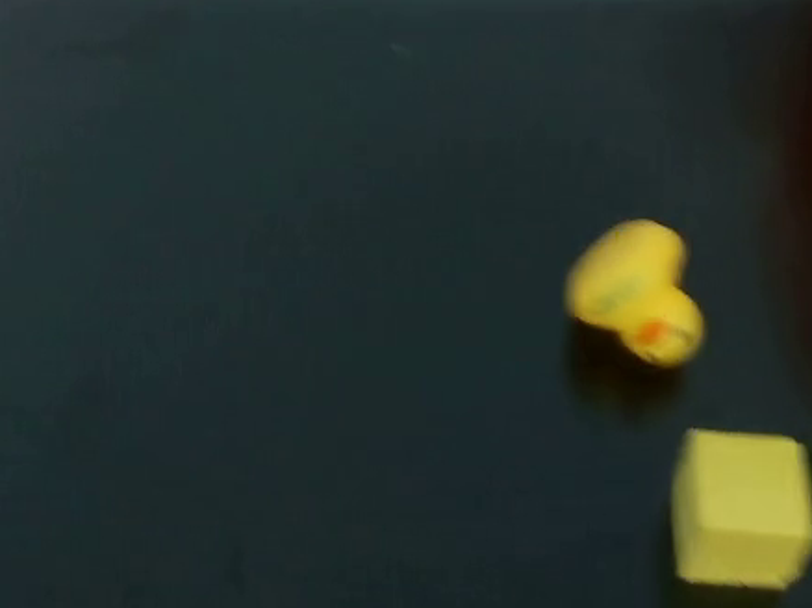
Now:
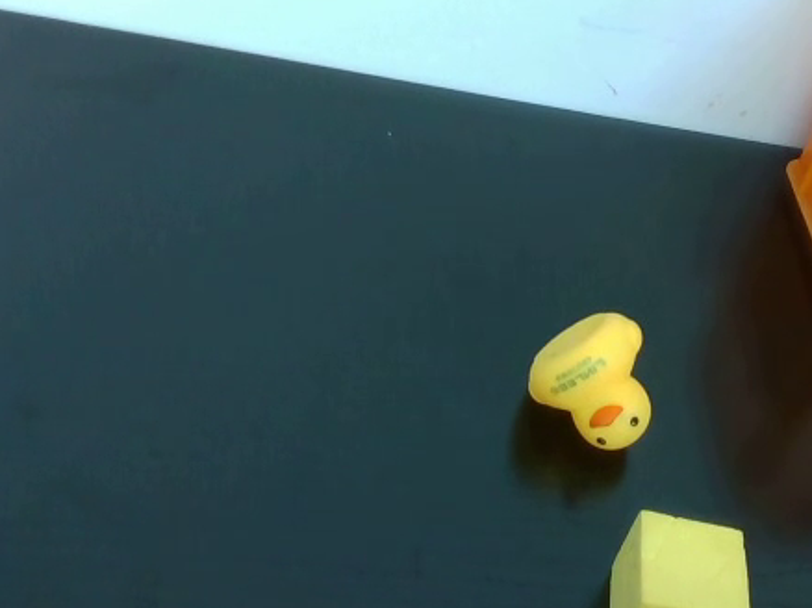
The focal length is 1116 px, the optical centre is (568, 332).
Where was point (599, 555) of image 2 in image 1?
[662, 473]
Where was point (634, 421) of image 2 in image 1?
[685, 335]
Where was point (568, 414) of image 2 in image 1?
[614, 333]
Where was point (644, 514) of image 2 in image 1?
[697, 435]
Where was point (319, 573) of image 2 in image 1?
[389, 532]
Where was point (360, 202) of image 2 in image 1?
[380, 133]
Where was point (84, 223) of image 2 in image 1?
[111, 203]
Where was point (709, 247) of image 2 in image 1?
[745, 120]
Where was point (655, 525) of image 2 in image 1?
[709, 447]
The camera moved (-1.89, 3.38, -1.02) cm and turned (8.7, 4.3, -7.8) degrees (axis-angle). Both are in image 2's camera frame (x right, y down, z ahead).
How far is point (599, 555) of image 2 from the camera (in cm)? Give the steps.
Same point in image 1: (662, 473)
Lens distortion: small
Corrected for the turn = (662, 473) rotated by (-8.7, -4.3, 7.8) degrees = (547, 655)
Shift in y = 655 − 555 = 100 px
Pixels from centre = 655 − 332 = 323 px
Depth = (focal length × move down − pixels from centre × move ahead) ÷ shift = (1116 × 3.38 − 323 × (-1.02)) ÷ 100 = (3772.08 − (-329.46)) ÷ 100 = 4101.54 ÷ 100 = 41.0 cm
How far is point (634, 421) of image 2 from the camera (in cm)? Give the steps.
Same point in image 1: (685, 335)
Lens distortion: small
Corrected for the turn = (685, 335) rotated by (-8.7, -4.3, 7.8) degrees = (589, 515)
Shift in y = 515 − 421 = 94 px
Pixels from centre = 515 − 332 = 183 px
Depth = (focal length × move down − pixels from centre × move ahead) ÷ shift = (1116 × 3.38 − 183 × (-1.02)) ÷ 94 = (3772.08 − (-186.66)) ÷ 94 = 3958.74 ÷ 94 = 42.1 cm
